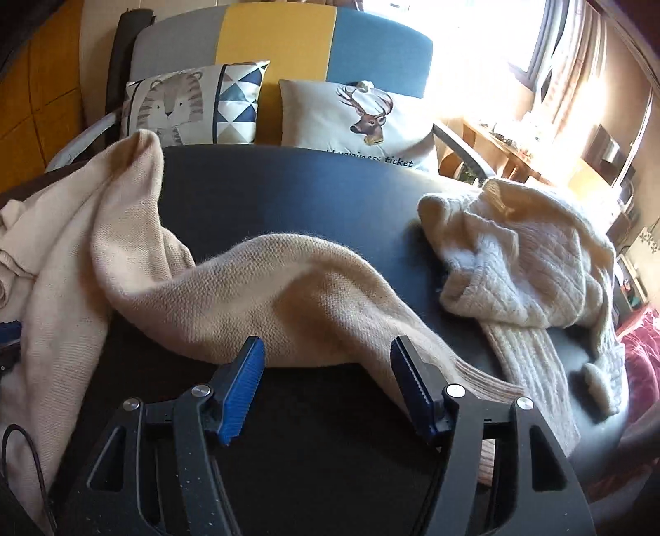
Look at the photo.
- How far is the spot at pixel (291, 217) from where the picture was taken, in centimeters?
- 24.0 centimeters
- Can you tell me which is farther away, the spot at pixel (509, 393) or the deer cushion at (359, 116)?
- The deer cushion at (359, 116)
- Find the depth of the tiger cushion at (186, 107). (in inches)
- 21.2 inches
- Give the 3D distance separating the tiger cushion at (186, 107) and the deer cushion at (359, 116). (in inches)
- 20.0 inches
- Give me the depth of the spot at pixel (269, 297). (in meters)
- 0.135 meters
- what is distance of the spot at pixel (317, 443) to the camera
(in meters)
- 0.125 meters
